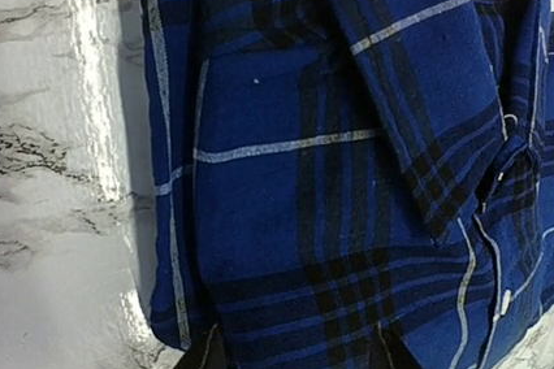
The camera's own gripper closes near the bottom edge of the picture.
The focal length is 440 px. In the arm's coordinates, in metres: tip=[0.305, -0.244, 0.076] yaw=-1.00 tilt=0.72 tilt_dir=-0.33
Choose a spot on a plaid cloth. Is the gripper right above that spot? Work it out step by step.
Plaid cloth: pixel (360, 92)
Going straight down, the gripper lands at: (215, 292)
Offset right in the picture ≈ 0.047 m
Offset up in the picture ≈ 0.062 m
Picture right, in the arm's axes = (cos(yaw), sin(yaw)) = (cos(-1.00), sin(-1.00)) = (0.540, -0.841)
Picture up, in the arm's axes = (-sin(yaw), cos(yaw)) = (0.841, 0.540)
Move = offset right × picture right + offset up × picture up = 0.047 × (0.540, -0.841) + 0.062 × (0.841, 0.540) = (0.078, -0.006) m
New position = tip + move = (0.305, -0.244) + (0.078, -0.006) = (0.383, -0.250) m
Distance to move = √(0.078² + (-0.006)²) = 0.078 m
Lined up (within 0.02 m)? 0.078 ≥ 0.02, so no
